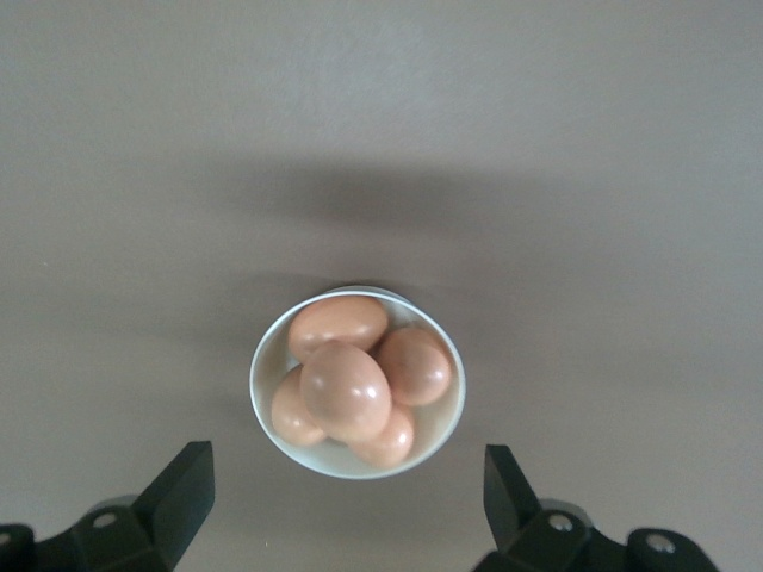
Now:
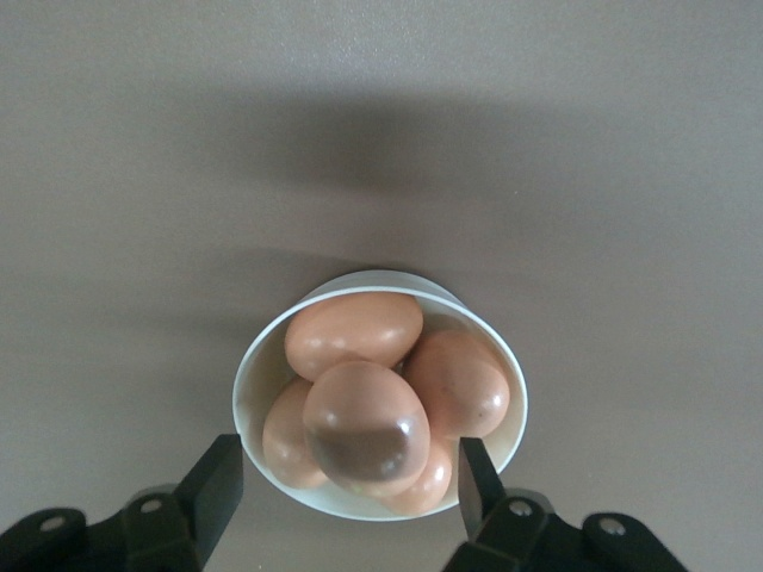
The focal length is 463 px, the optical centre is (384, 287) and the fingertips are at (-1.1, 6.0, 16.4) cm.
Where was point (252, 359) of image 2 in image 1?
[264, 347]
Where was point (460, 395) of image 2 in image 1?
[412, 368]
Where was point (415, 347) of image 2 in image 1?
[382, 338]
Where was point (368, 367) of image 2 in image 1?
[346, 347]
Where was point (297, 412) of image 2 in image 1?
[296, 387]
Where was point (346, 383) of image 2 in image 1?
[329, 358]
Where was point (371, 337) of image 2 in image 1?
[349, 330]
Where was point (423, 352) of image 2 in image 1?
[388, 341]
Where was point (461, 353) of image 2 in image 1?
[414, 340]
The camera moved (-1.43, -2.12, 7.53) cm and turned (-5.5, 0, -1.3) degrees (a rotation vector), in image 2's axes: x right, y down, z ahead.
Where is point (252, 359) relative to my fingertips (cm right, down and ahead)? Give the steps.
In image 1: (264, 347)
Lens distortion: small
Without the rotation = (264, 347) rotated by (5.5, 0, 1.3) degrees = (264, 300)
Shift in y = 300 - 359 = -59 px
Pixels from centre = 300 - 287 = 13 px
Depth = (focal length * move down - pixels from centre * move ahead) / shift = (463 * (-2.12) - 13 * 7.53) / (-59) = (-981.56 - 97.89) / (-59) = -1079.45 / (-59) = 18.3 cm
Right of the camera = (x - centre x) * depth / focal length = (252 - 384) * 18.3 / 463 = -5.2 cm
Down from the camera = (y - centre y) * depth / focal length = (359 - 287) * 18.3 / 463 = 2.8 cm
Offset = (right, down, depth) - fingertips = (-5.2, 2.8, 18.3) - (-1.1, 6.0, 16.4) = (-4.1, -3.2, 1.9) cm
Would the fingertips close on that exact spot? no
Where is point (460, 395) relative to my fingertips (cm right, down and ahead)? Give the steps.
In image 1: (412, 368)
Lens distortion: small
Without the rotation = (412, 368) rotated by (5.5, 0, 1.3) degrees = (410, 323)
Shift in y = 323 - 395 = -72 px
Pixels from centre = 323 - 287 = 36 px
Depth = (focal length * move down - pixels from centre * move ahead) / shift = (463 * (-2.12) - 36 * 7.53) / (-72) = (-981.56 - 271.08) / (-72) = -1252.64 / (-72) = 17.4 cm
Right of the camera = (x - centre x) * depth / focal length = (460 - 384) * 17.4 / 463 = 2.9 cm
Down from the camera = (y - centre y) * depth / focal length = (395 - 287) * 17.4 / 463 = 4.1 cm
Offset = (right, down, depth) - fingertips = (2.9, 4.1, 17.4) - (-1.1, 6.0, 16.4) = (4.0, -1.9, 1.0) cm
Would the fingertips close on that exact spot? maybe
